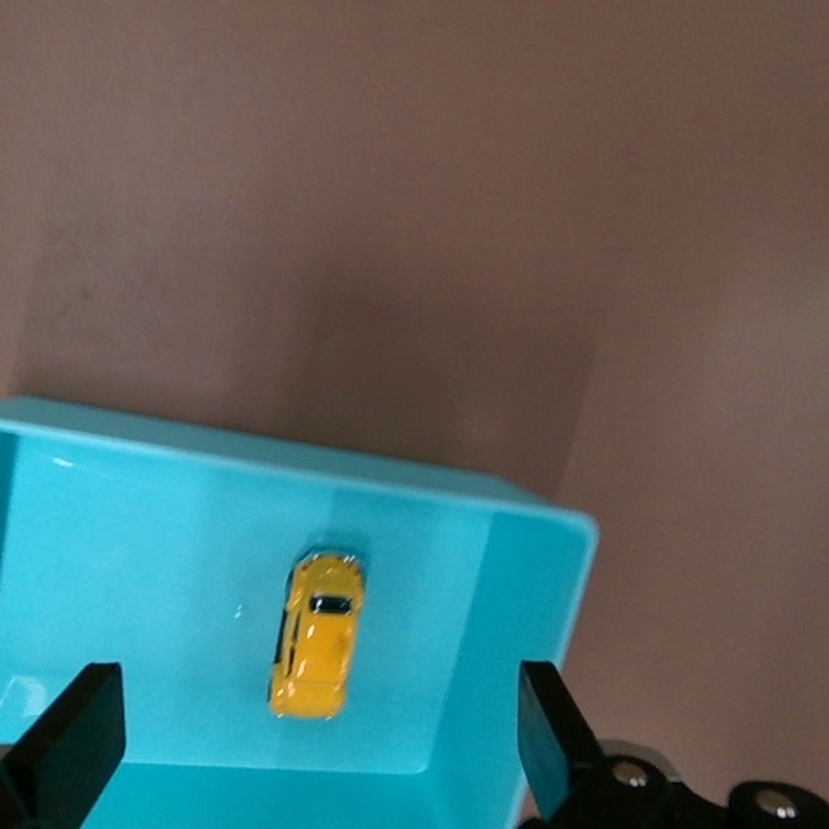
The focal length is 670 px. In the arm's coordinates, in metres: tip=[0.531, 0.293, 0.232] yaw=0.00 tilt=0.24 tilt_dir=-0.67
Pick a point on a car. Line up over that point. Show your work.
Car: at (320, 634)
Spot straight below the gripper: (273, 449)
Gap right in the picture ≈ 0.021 m
Gap up in the picture ≈ -0.111 m
Picture right, in the arm's axes = (cos(yaw), sin(yaw)) = (cos(0.00), sin(0.00)) = (1.000, 0.000)
Picture up, in the arm's axes = (-sin(yaw), cos(yaw)) = (0.000, 1.000)
Move = gap right * picture right + gap up * picture up = 0.021 * (1.000, 0.000) + (-0.111) * (0.000, 1.000) = (0.021, -0.111) m
New position = tip + move = (0.531, 0.293) + (0.021, -0.111) = (0.552, 0.182) m
Length of the move = sqrt(0.021^2 + (-0.111)^2) = 0.113 m
Lined up before the move (within 0.02 m)? 0.113 >= 0.02, so no
